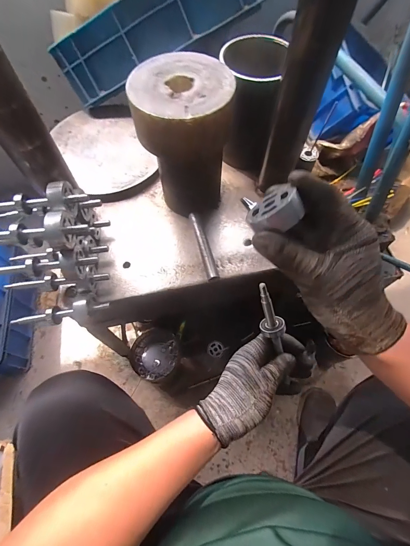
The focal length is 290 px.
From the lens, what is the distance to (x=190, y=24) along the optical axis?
55.5 cm

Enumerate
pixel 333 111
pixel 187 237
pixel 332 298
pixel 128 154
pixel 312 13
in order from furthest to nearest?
pixel 333 111, pixel 128 154, pixel 187 237, pixel 312 13, pixel 332 298

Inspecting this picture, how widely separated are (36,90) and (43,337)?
2.388 ft

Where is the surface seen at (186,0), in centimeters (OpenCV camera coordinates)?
(-3.5, -50.4, 53.5)

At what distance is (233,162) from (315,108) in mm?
207

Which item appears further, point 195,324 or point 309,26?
point 195,324

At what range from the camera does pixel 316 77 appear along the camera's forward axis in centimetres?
39.0

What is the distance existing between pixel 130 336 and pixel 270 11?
2.755ft

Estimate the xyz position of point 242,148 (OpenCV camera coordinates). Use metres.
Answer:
(0.078, -0.257, 0.598)

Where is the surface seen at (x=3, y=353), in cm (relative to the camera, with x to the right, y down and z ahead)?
(-52.2, 20.9, 75.1)

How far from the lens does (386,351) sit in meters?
0.25

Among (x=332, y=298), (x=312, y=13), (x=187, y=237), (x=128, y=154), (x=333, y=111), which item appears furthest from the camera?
(x=333, y=111)

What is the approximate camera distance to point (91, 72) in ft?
1.97

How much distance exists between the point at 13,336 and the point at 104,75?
0.70 meters

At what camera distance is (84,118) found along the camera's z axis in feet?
2.15

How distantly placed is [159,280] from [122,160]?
0.28 m

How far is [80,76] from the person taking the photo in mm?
603

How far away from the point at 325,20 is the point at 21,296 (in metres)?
0.94

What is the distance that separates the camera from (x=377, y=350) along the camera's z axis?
0.24 m

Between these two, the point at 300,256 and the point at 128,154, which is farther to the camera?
the point at 128,154

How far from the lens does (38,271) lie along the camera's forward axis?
16.72 inches

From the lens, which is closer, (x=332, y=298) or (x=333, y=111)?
(x=332, y=298)

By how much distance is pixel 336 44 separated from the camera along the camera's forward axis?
0.36m
